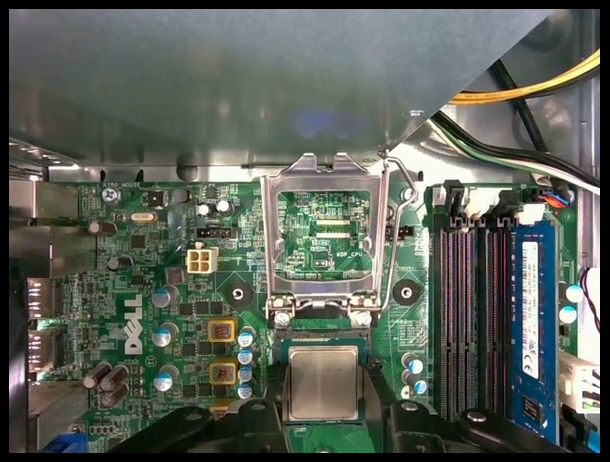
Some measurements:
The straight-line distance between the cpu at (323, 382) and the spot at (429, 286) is 6.3 centimetres.
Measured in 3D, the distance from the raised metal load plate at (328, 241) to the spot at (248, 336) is 5.4 centimetres.
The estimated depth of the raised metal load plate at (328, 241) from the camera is 16.4 centimetres.
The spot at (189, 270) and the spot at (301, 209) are 5.4 centimetres apart.
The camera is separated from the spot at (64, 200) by 15.0 centimetres.
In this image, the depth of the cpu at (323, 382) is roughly 15.5 centimetres.
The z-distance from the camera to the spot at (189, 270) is 15.0 centimetres.
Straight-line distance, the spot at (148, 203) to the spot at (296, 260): 7.0 centimetres.
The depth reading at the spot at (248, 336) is 15.6 centimetres.
